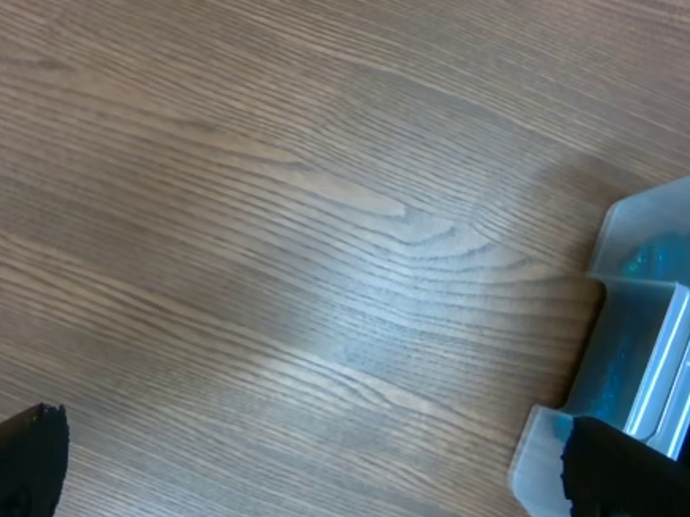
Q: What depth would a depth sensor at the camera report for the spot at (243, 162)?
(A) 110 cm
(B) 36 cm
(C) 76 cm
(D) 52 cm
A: B
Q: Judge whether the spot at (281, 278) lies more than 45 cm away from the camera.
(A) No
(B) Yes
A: A
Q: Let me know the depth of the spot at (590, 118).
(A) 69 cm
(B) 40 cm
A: B
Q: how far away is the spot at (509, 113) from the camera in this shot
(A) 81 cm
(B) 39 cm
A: B
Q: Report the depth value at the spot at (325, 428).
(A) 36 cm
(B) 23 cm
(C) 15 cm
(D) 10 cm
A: A
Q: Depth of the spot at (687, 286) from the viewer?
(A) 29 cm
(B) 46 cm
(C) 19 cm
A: A
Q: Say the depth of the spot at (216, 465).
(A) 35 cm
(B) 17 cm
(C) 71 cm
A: A
